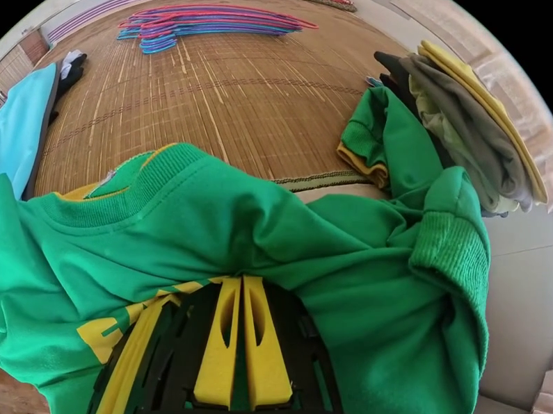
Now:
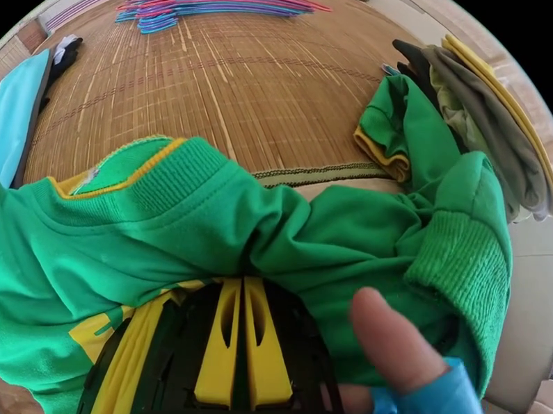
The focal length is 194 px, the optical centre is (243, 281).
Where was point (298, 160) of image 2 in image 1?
[286, 171]
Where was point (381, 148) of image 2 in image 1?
[362, 159]
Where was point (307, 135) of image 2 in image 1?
[294, 150]
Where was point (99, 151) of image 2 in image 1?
[111, 164]
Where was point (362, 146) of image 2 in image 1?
[344, 158]
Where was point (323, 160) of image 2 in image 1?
[308, 170]
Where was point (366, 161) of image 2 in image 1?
[348, 169]
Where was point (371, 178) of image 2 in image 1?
[352, 183]
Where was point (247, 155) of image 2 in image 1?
[241, 168]
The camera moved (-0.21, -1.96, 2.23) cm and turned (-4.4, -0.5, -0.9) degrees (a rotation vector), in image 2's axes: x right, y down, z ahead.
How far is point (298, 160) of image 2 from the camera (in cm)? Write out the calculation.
In image 1: (286, 171)
Lens distortion: too large to triangulate
Estimated depth ≈ 17.3 cm
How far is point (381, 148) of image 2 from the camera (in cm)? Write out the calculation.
In image 1: (362, 159)
Lens distortion: too large to triangulate
Estimated depth ≈ 16.1 cm
